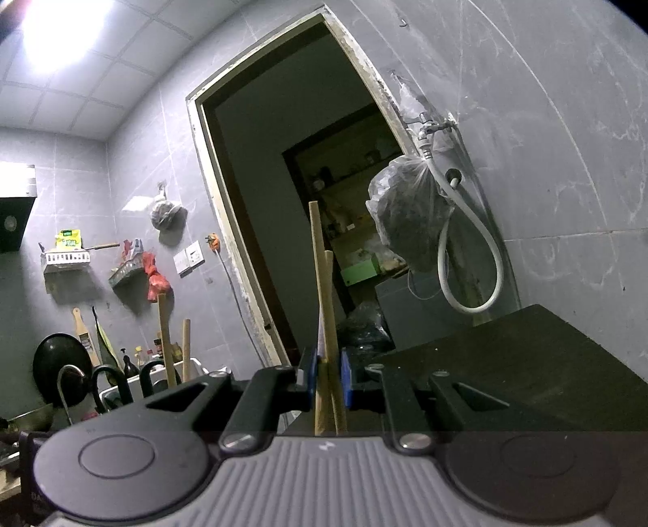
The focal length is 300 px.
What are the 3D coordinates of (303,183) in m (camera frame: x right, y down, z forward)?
(-0.204, -0.797, 2.318)

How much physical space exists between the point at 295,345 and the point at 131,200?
3.770 feet

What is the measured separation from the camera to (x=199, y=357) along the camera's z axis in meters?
1.218

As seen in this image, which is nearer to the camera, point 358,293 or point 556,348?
point 556,348

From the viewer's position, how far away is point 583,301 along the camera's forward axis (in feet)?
0.954

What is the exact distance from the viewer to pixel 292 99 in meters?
1.947

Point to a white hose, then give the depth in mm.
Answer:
(499, 266), 685 mm

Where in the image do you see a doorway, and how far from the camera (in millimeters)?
(283, 202), 2299 millimeters

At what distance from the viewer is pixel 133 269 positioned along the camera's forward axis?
1226mm

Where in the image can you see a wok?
(60, 360)

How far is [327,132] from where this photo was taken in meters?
2.172

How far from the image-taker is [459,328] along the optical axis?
1.091 metres

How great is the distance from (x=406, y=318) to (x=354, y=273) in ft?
3.218

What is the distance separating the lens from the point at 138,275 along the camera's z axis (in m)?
1.299

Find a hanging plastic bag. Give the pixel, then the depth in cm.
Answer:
(410,214), 69.5 cm

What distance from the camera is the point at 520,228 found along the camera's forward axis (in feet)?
1.624

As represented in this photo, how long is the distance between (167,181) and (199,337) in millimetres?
734

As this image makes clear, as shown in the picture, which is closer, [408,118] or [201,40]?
[408,118]

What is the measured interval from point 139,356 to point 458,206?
4.904 ft

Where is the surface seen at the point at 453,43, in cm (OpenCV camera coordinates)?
(19.4, -37.1, 32.5)

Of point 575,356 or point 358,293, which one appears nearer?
point 575,356
